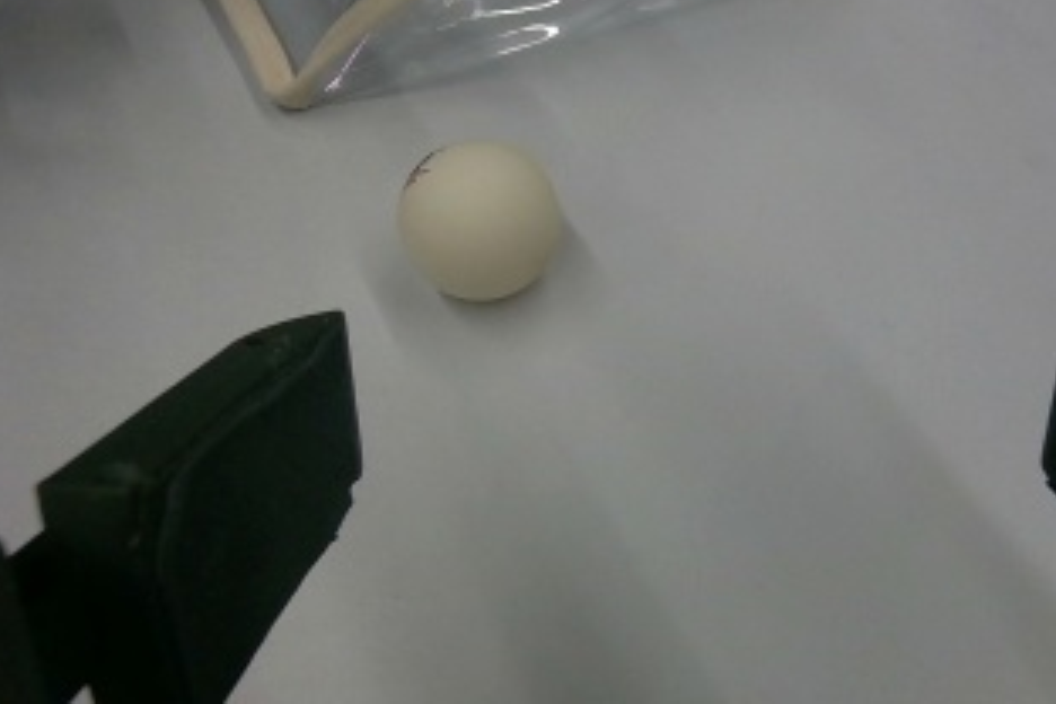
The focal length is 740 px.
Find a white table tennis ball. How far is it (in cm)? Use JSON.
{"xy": [478, 218], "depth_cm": 16.8}
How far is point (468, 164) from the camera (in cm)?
17.0
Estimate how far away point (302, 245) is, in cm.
19.8
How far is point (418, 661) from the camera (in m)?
0.144
